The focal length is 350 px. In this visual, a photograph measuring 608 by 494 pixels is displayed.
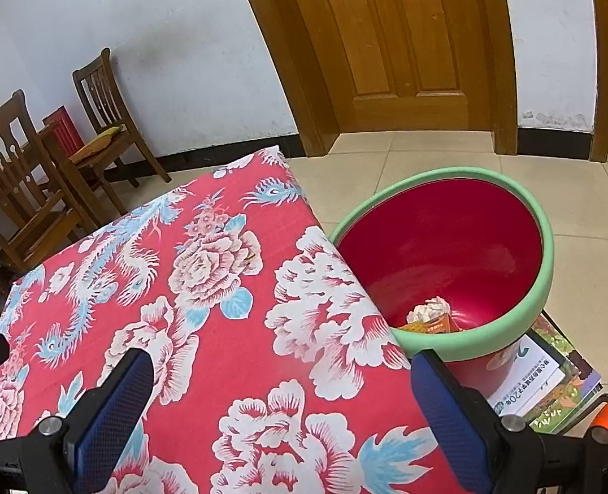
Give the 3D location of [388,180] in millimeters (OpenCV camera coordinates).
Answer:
(334, -262, 1332)

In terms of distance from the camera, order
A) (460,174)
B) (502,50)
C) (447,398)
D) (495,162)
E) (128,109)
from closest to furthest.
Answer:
1. (447,398)
2. (460,174)
3. (502,50)
4. (495,162)
5. (128,109)

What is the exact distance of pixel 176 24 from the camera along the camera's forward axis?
4.358 feet

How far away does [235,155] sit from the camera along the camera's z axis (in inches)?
71.63

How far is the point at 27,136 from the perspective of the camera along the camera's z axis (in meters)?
0.92

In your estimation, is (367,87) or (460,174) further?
(367,87)

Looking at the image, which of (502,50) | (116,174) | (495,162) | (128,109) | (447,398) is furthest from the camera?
(116,174)

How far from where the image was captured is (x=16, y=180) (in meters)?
0.91

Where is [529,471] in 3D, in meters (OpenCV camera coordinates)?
(0.050, 0.047, 0.051)

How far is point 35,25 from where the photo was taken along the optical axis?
4.716 feet

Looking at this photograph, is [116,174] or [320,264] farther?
[116,174]

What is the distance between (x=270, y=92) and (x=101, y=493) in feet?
5.18

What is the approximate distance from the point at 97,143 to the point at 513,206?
1952 mm

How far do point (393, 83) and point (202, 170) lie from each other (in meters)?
1.16

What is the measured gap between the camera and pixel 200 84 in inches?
61.40

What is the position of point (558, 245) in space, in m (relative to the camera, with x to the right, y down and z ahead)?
(0.783, -0.013, 0.858)

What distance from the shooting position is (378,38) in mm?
1304

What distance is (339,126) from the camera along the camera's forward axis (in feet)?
5.58

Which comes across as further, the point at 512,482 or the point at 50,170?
the point at 50,170

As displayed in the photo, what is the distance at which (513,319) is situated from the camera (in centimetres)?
23.8

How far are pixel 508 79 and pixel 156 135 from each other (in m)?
1.87

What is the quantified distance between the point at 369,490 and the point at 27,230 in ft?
4.41

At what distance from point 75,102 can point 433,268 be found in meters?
2.44
